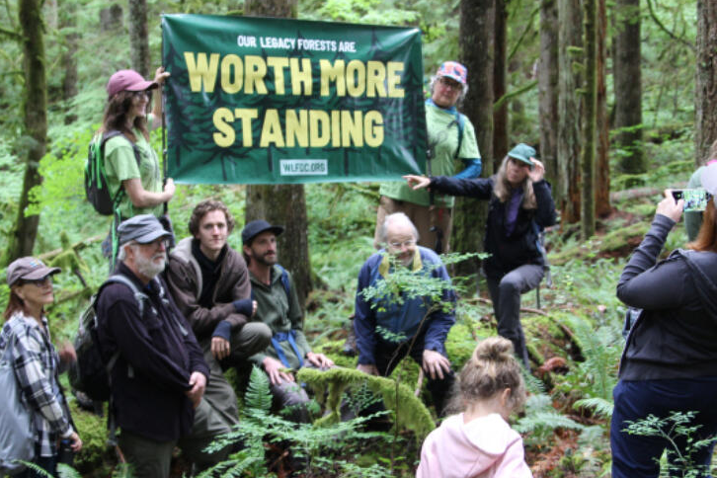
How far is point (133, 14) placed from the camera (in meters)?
12.1

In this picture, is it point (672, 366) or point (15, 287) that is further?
point (15, 287)

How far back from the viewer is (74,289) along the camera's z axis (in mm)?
9893

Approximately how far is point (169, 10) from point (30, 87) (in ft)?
21.3

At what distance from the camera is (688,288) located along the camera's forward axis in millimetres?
3605

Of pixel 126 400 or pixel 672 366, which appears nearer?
pixel 672 366

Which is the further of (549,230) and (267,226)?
(549,230)

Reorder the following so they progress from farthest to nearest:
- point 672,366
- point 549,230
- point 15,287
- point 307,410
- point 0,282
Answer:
1. point 549,230
2. point 0,282
3. point 307,410
4. point 15,287
5. point 672,366

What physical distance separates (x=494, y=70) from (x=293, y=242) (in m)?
4.28

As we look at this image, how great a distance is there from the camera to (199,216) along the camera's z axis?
6.57 metres

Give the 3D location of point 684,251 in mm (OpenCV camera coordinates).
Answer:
(1389, 54, 3668)

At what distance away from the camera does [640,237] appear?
10.8m

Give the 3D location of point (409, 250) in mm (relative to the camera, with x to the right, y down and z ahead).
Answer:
(367, 84, 6223)

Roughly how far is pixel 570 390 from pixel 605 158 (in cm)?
761

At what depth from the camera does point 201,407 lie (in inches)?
243

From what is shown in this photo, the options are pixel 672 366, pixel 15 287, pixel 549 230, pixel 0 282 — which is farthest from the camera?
pixel 549 230

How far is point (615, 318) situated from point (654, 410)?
4.15 m

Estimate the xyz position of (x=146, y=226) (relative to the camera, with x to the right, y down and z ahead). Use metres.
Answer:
(-1.35, -0.08, 5.51)

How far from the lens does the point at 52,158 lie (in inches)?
425

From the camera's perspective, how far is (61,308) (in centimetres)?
955

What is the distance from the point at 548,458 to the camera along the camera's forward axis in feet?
19.0

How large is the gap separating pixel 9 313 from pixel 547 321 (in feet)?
15.6

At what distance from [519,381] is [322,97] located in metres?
4.61
